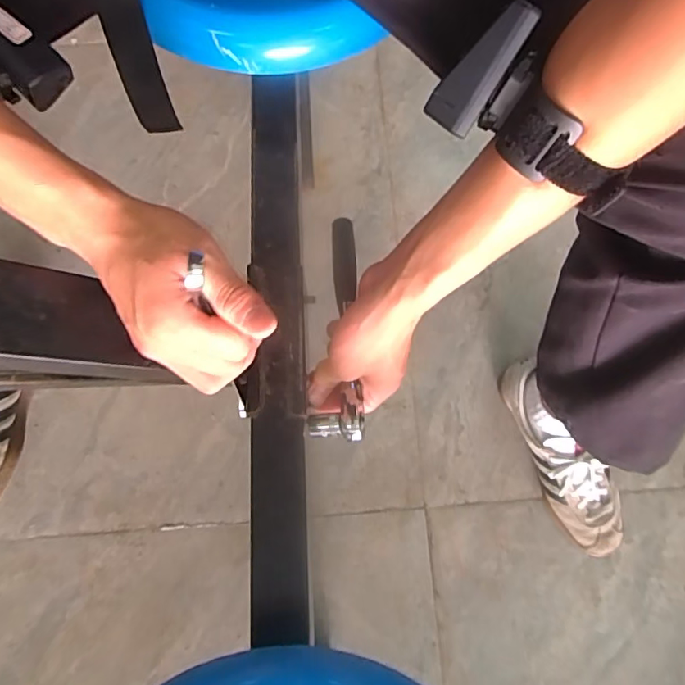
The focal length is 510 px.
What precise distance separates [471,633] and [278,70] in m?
0.701

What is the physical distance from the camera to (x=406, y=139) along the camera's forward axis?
83.1 cm

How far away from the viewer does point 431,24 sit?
32.2 cm

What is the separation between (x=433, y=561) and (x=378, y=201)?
54.2cm

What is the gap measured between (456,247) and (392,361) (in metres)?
0.098

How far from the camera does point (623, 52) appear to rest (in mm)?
225

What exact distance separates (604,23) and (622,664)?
0.764 metres

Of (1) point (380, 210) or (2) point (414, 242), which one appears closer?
(2) point (414, 242)

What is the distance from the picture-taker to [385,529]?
70.3cm

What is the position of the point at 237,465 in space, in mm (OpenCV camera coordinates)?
(-148, 173, 710)

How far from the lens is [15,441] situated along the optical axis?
2.149 feet

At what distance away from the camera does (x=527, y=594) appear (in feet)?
2.261

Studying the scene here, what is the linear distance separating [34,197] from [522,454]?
66.4 cm

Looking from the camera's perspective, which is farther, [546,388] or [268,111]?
[546,388]

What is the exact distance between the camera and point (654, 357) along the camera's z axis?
0.423m

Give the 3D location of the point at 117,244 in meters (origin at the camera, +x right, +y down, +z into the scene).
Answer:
(-0.124, -0.054, 0.280)

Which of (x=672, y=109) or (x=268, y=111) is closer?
(x=672, y=109)

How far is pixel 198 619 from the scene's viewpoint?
0.664m

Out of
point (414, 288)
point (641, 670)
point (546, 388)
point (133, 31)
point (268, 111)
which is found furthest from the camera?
point (641, 670)

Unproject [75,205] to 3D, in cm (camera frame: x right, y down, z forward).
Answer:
(-14.5, -7.5, 27.6)

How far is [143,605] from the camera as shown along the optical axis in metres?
0.670

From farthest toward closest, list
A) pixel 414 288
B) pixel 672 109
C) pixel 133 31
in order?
1. pixel 133 31
2. pixel 414 288
3. pixel 672 109

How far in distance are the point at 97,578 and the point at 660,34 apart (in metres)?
0.791
